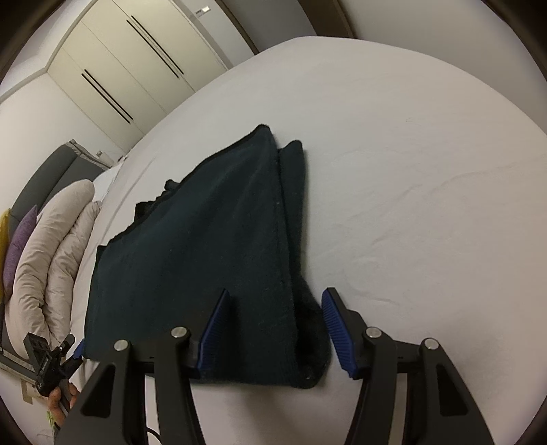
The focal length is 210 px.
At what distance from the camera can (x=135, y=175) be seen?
0.64m

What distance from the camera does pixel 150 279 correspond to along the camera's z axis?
0.20 m

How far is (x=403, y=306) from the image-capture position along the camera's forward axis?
103mm

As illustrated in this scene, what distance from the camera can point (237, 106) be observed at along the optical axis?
0.42 meters

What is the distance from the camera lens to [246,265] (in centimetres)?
15.1

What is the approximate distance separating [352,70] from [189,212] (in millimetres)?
380

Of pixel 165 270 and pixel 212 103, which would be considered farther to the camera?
pixel 212 103

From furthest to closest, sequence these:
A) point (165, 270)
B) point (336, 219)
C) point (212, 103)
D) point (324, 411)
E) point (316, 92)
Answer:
1. point (212, 103)
2. point (316, 92)
3. point (165, 270)
4. point (336, 219)
5. point (324, 411)

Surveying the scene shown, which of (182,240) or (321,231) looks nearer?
(321,231)

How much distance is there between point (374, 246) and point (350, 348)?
0.08 meters

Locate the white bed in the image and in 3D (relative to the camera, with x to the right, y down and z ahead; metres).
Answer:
(410, 189), at (0.106, -0.037, 0.135)

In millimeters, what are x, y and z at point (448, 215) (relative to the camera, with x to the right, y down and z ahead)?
(124, -15, 111)

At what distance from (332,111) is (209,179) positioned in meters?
0.18

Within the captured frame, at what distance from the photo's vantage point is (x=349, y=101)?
22.9 cm

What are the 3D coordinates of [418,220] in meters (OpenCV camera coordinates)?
(0.102, -0.012, 0.122)

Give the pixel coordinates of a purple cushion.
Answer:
(20,240)

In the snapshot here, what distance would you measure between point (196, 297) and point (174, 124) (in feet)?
2.87

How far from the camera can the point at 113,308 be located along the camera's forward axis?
212mm

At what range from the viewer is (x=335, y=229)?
152 mm

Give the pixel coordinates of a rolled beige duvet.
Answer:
(52,245)
